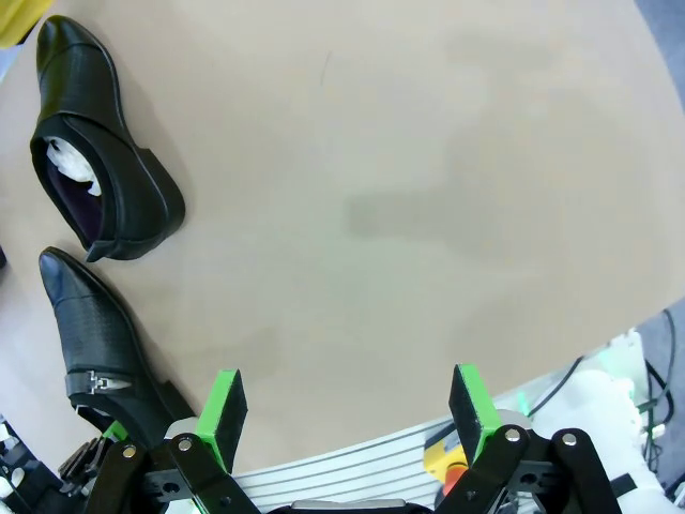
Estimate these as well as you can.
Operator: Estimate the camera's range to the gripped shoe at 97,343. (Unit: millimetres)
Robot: Roughly 327 millimetres.
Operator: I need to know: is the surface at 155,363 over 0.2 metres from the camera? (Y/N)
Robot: Y.
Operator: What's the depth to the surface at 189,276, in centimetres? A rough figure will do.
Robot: Roughly 34 centimetres from the viewpoint.
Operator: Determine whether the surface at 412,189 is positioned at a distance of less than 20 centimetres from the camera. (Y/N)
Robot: N.
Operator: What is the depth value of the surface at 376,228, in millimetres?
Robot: It's roughly 294 millimetres from the lens.
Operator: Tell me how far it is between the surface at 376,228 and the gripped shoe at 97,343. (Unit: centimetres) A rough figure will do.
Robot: Roughly 29 centimetres.
